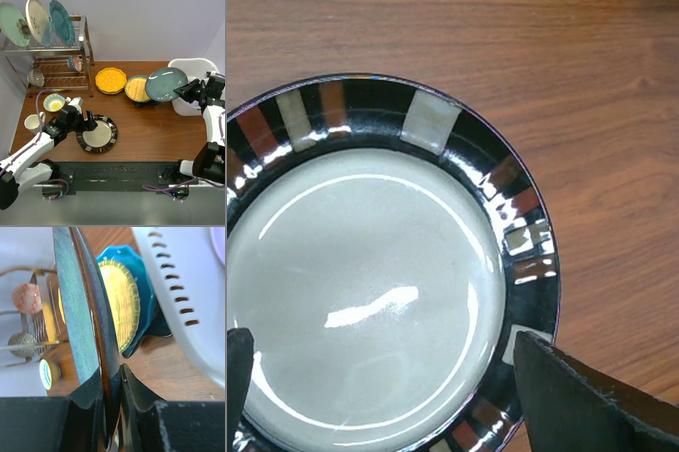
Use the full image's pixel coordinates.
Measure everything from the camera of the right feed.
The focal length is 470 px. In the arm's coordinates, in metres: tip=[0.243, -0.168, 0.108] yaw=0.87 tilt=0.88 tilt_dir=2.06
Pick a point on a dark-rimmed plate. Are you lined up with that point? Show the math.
Dark-rimmed plate: pixel (378, 298)
Going straight down, the gripper lands at: (313, 305)
Error right in the image ≈ 0.033 m
Error up in the image ≈ 0.003 m
Image right, in the arm's axes = (cos(yaw), sin(yaw)) = (cos(0.87), sin(0.87)) = (0.645, 0.764)
Image up, in the arm's axes = (-sin(yaw), cos(yaw)) = (-0.764, 0.645)
Move = error right × image right + error up × image up = 0.033 × (0.645, 0.764) + 0.003 × (-0.764, 0.645) = (0.019, 0.027) m
Goal = tip + move = (0.243, -0.168) + (0.019, 0.027) = (0.262, -0.141) m
Distance to move = √(0.019² + 0.027²) = 0.033 m
Lined up (within 0.02 m)? 0.033 ≥ 0.02, so no
